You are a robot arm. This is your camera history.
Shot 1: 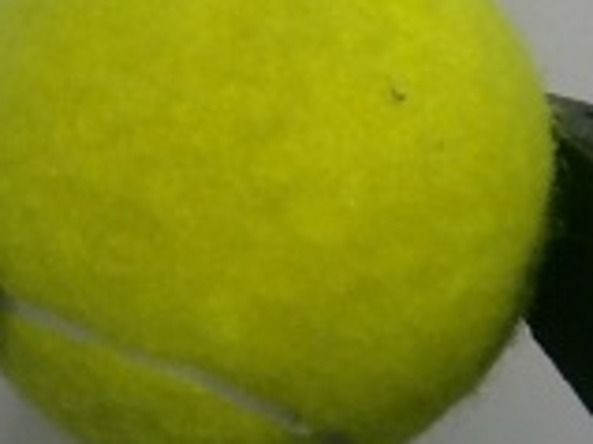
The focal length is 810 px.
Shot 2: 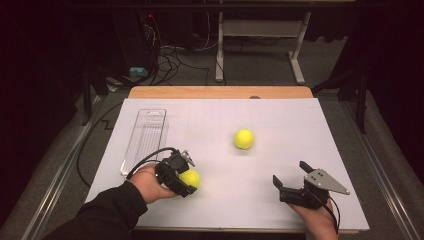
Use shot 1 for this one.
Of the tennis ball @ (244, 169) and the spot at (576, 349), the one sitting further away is the spot at (576, 349).
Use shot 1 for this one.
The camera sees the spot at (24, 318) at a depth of 7.5 cm.
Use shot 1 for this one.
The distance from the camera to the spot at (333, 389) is 7.4 cm.
